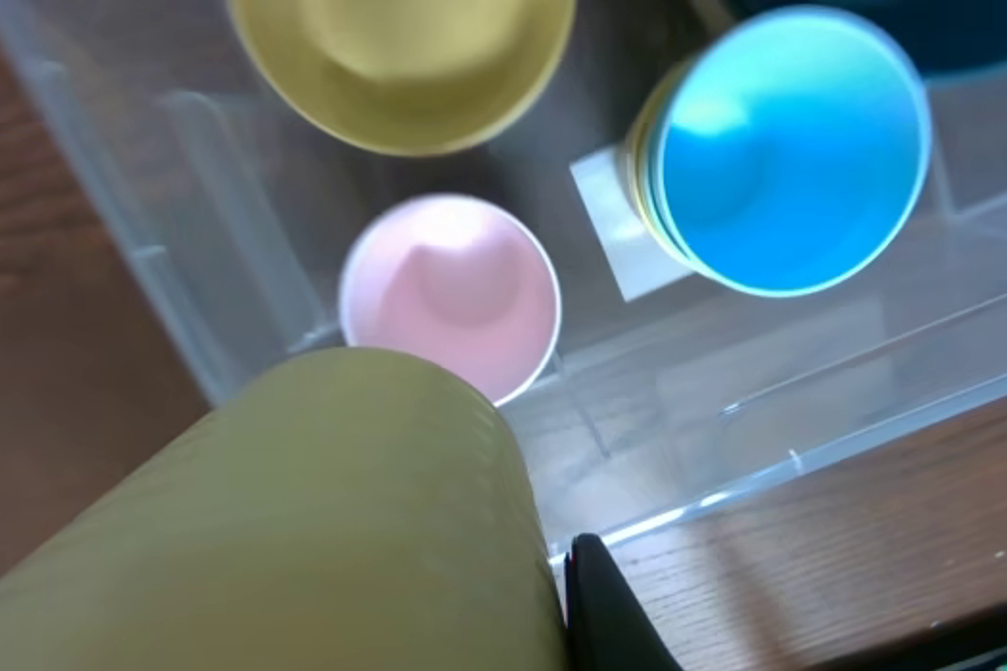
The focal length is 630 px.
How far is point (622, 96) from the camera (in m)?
0.288
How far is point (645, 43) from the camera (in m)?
0.282
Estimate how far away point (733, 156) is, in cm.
25.5
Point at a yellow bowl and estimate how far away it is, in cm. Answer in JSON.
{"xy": [411, 75], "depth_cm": 26.4}
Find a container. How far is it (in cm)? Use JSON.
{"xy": [714, 390], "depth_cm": 32.9}
